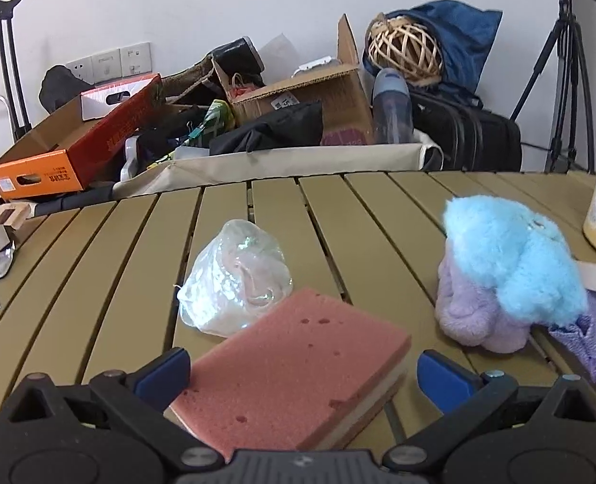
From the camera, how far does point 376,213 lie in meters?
0.357

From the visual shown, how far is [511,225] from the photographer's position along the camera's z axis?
161 millimetres

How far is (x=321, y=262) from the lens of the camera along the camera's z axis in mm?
282

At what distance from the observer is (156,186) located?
456mm

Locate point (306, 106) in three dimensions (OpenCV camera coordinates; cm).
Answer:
(1.1, -19.8, 49.6)

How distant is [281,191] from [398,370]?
11.57 inches

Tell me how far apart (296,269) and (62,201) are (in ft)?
1.375

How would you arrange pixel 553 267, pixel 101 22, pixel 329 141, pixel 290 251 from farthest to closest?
pixel 101 22 > pixel 329 141 > pixel 290 251 > pixel 553 267

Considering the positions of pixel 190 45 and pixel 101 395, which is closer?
pixel 101 395

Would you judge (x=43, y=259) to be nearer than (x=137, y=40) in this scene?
Yes

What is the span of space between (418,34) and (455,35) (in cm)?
9.3

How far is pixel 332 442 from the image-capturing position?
0.127m

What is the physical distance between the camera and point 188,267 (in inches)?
11.24

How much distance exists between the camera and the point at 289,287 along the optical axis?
19.5 centimetres

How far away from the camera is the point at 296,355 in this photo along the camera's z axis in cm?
13.9

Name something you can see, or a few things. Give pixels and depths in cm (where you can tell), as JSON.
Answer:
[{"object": "pink sponge", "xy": [293, 383], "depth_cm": 12.9}, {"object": "slatted table", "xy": [117, 252], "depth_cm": 31.4}, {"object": "crumpled clear plastic bag", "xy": [233, 288]}]

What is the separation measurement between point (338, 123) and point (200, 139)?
231 millimetres

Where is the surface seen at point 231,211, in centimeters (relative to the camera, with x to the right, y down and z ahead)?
(-7.1, -3.3, 37.5)
